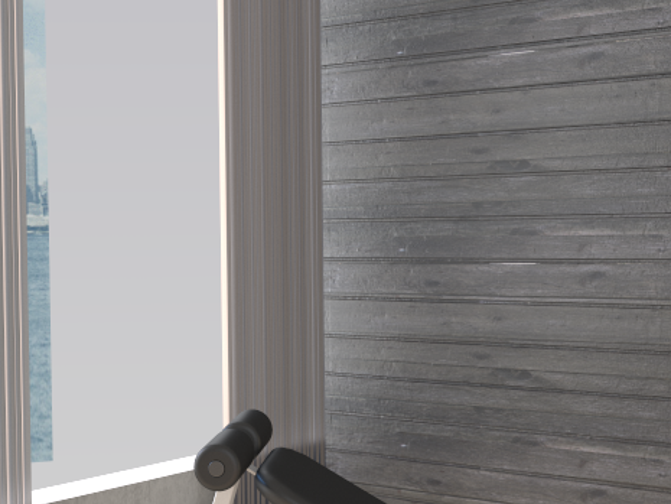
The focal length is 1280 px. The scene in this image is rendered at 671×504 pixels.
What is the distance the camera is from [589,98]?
3.69 metres

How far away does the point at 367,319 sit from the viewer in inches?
163

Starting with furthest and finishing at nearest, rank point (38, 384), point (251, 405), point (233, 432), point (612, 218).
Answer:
1. point (38, 384)
2. point (251, 405)
3. point (612, 218)
4. point (233, 432)

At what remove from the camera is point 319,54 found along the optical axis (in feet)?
16.5

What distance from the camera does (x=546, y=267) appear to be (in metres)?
3.77

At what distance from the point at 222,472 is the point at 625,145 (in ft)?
6.24

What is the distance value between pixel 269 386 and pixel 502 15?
5.47ft

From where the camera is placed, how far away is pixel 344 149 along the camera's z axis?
418 cm

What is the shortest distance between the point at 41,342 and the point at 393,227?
29987 millimetres

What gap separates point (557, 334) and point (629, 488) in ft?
1.56

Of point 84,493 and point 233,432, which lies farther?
point 84,493

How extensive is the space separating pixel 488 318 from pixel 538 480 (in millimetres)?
497

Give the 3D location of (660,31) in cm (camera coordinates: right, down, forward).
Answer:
(88, -60, 357)

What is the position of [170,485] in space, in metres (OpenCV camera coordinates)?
(-0.57, 0.81, 4.42)

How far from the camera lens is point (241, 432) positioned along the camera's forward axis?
7.59 ft

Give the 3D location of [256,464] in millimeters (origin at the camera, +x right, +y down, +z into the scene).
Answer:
(-292, 779, 4685)

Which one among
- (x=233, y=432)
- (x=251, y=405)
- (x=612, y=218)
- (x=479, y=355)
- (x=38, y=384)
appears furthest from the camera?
(x=38, y=384)

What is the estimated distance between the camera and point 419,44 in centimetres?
401

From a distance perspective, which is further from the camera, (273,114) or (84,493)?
(273,114)

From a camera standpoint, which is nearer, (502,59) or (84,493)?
(502,59)

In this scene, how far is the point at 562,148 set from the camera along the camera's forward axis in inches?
147

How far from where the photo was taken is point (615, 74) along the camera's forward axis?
3.64m

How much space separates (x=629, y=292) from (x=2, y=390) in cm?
182
